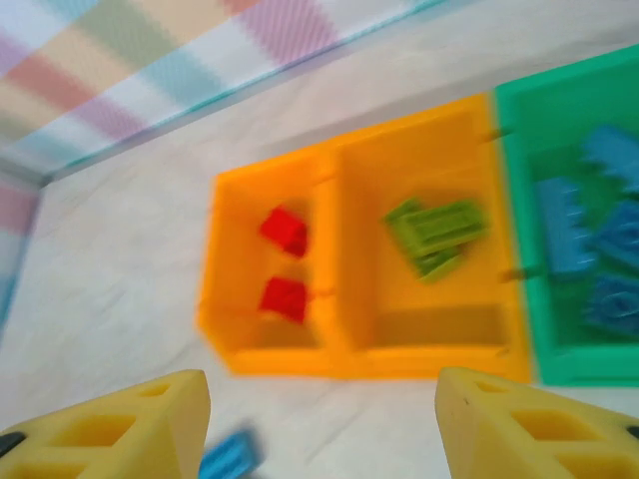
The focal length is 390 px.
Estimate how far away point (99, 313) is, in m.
0.537
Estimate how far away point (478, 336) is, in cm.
28.0
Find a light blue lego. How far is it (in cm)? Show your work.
Location: (566, 239)
Edge pixels: (554, 177), (575, 273)
Span in the image = √((575 − 554)² + (273 − 177)²) = 98 px
Real span ≈ 6.5 cm
Depth = focal length × real span / span in the image = 390 × 6.5 / 98 = 25.9 cm
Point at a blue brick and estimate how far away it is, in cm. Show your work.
Location: (613, 306)
Edge pixels: (610, 330), (623, 278)
Span in the image = √((623 − 610)² + (330 − 278)²) = 54 px
Real span ≈ 3.2 cm
Depth = focal length × real span / span in the image = 390 × 3.2 / 54 = 23.1 cm
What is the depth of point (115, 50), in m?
0.489
